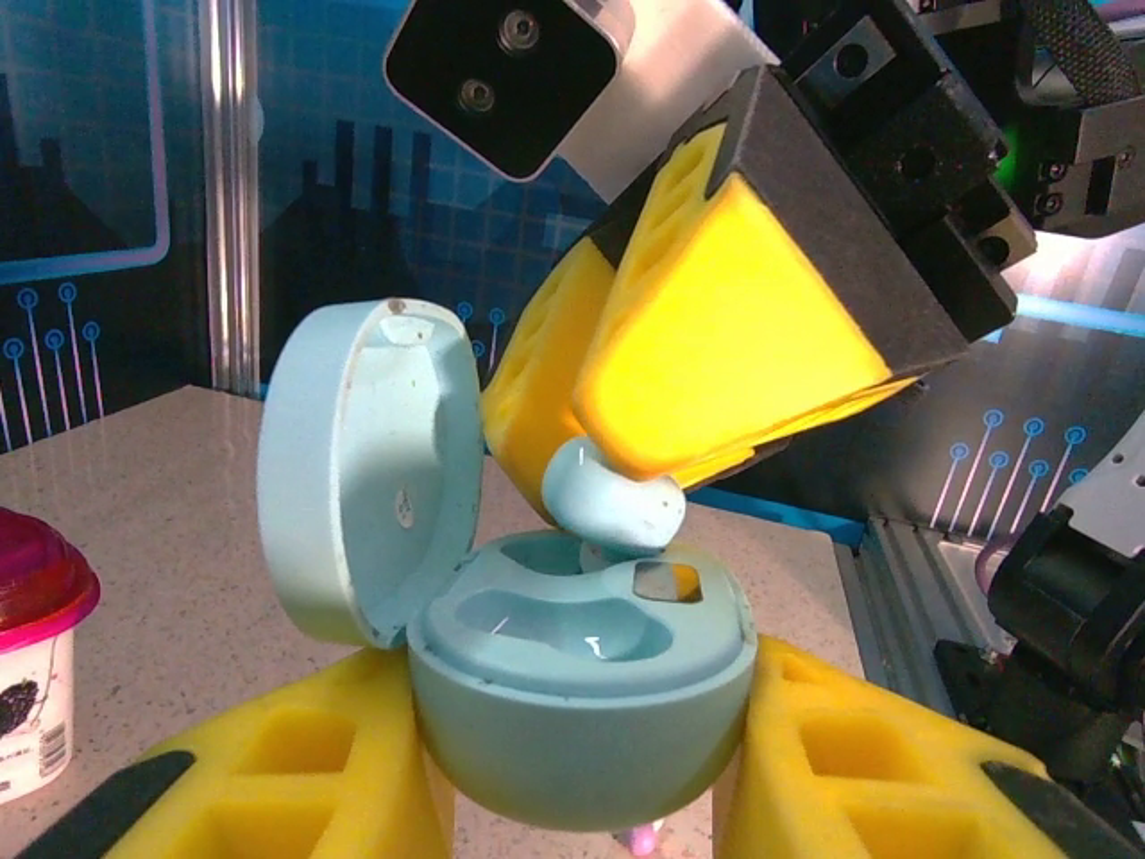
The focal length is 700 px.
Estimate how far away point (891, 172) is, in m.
0.129
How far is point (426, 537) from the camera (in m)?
0.096
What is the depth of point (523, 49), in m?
0.140
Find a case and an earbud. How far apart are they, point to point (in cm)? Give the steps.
Case: pixel (573, 700), depth ≈ 6.2 cm
Earbud: pixel (614, 500), depth ≈ 9.1 cm
Offset in the image plane ≈ 1.6 cm
Depth offset = 9.1 - 6.2 = 2.9 cm
Total distance = √(offset in the image plane² + depth offset²) = √(1.6² + 2.9²) = 3.3 cm
